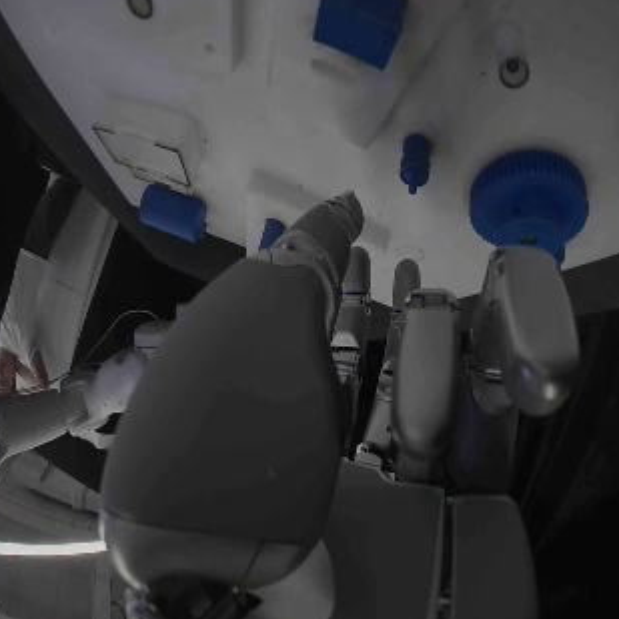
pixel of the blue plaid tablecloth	blue plaid tablecloth not visible
closest between the spot at pixel (x=347, y=173) and the gear	gear
